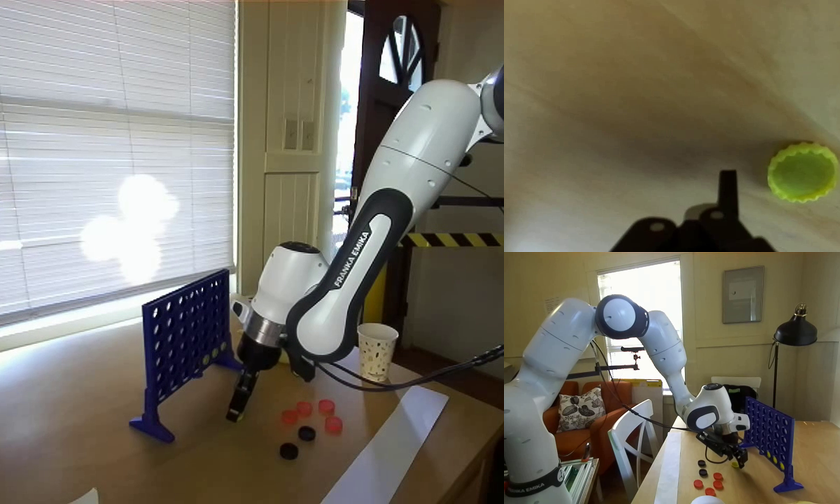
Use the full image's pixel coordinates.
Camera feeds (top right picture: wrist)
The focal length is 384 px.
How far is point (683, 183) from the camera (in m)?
0.181
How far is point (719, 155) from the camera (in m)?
0.170
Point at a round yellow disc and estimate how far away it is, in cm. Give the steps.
Position in the image: (802, 173)
Edge pixels: (766, 172), (839, 172)
Apparent size = 839 - 766 = 73 px
Physical size: about 3.2 cm
Depth = focal length * physical size / apparent size = 384 * 3.2 / 73 = 16.8 cm
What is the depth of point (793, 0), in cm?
12.9
